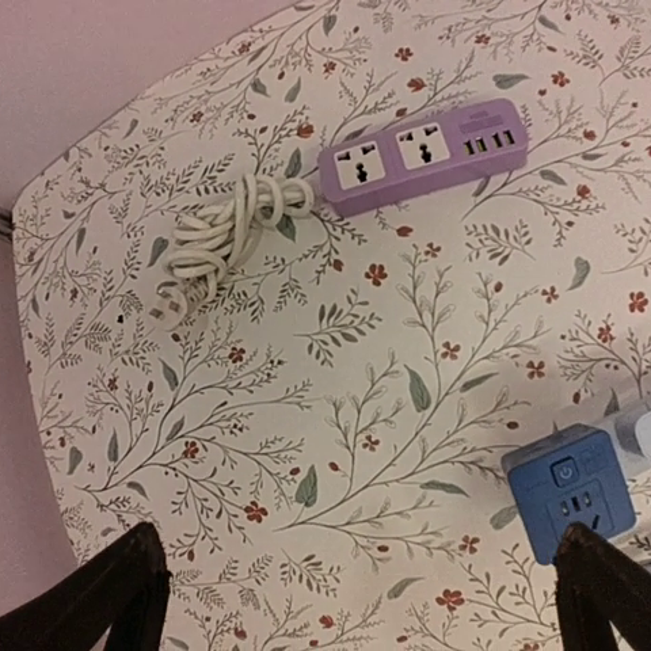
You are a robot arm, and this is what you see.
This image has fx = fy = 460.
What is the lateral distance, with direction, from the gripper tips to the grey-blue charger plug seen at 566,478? 0.105 m to the right.
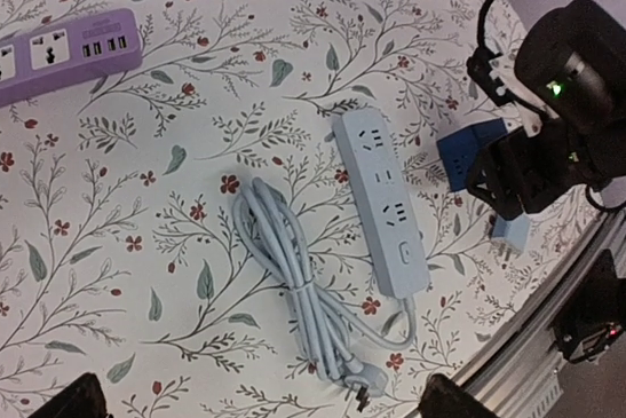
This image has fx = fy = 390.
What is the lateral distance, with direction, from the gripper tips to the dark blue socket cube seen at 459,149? 0.198 m to the right.
